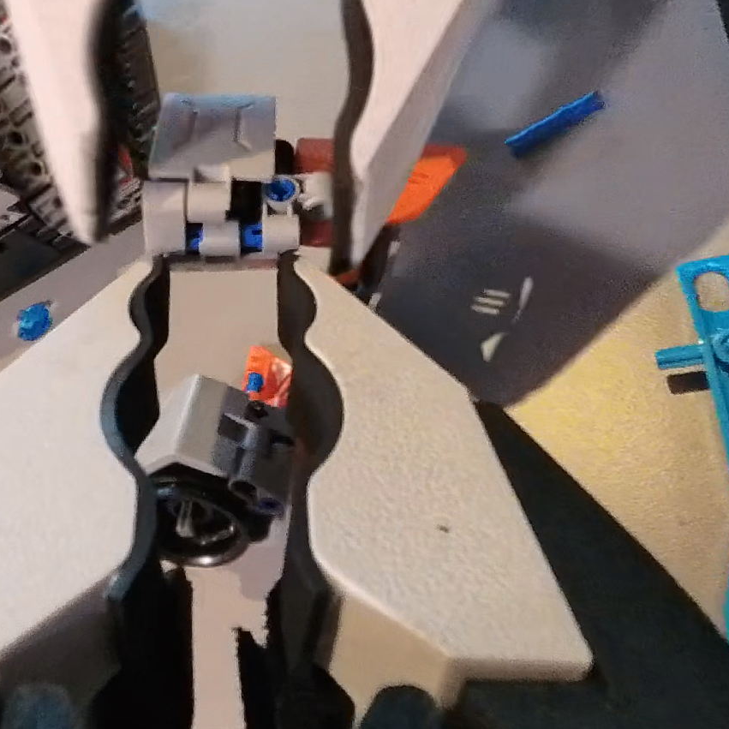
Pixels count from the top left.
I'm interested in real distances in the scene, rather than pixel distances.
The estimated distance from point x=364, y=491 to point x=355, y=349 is 1 in.
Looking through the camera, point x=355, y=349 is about 4 in away.
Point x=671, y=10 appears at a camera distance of 8 in.
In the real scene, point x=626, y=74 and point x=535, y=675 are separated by 7 in, point to point.
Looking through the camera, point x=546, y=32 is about 8 in away.
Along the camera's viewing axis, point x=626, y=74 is 8 in out.
